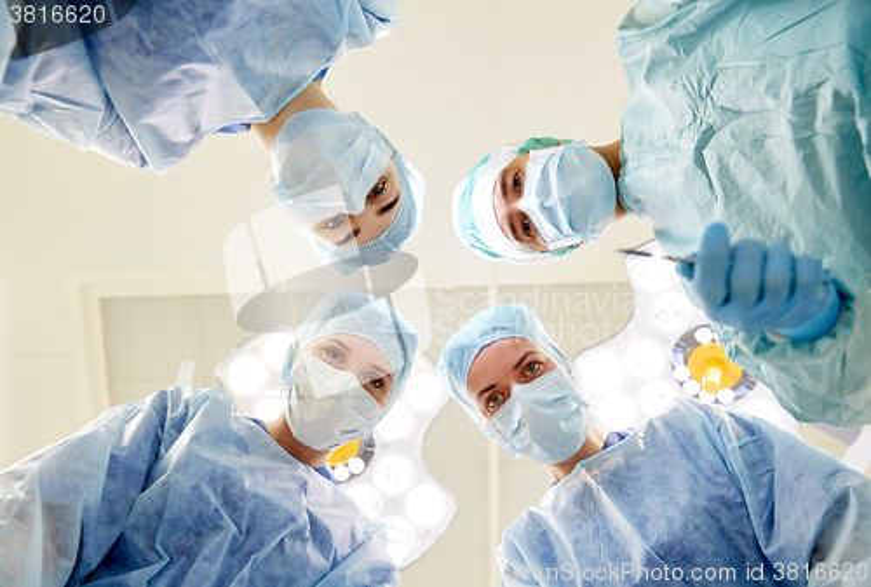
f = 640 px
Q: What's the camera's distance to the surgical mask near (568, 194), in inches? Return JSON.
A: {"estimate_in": 37.9}
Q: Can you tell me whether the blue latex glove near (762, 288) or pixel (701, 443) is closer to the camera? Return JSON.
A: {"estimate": "blue latex glove near (762, 288)"}
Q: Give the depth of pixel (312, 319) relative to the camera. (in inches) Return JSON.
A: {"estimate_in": 33.2}
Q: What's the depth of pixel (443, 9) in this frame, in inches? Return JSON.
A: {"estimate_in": 47.1}
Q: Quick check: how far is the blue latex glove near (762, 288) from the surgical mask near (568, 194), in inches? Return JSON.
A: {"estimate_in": 15.3}
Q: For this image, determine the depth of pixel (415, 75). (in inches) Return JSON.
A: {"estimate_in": 47.0}
